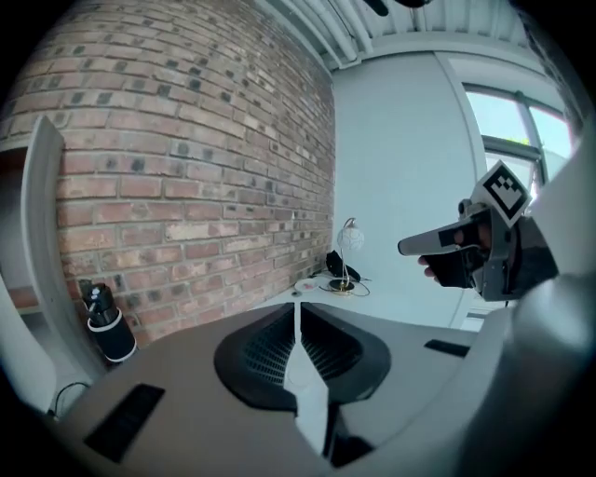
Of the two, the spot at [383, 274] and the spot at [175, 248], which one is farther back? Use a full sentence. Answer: Ranking the spot at [383, 274] and the spot at [175, 248] by depth, the farther comes out as the spot at [383, 274].
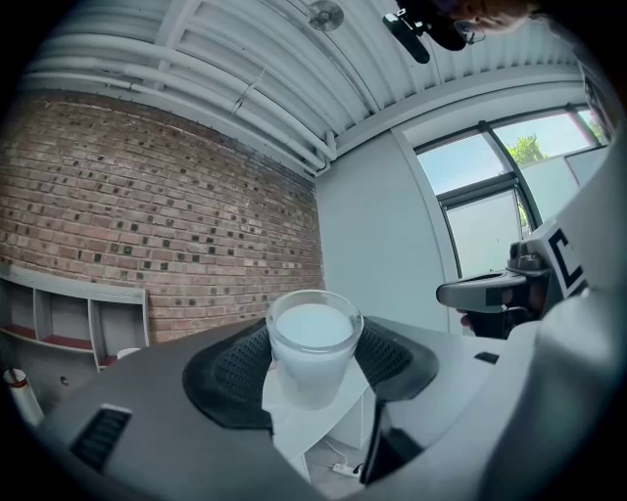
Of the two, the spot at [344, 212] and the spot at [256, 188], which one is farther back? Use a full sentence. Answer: Ranking the spot at [344, 212] and the spot at [256, 188] by depth, the farther comes out as the spot at [344, 212].
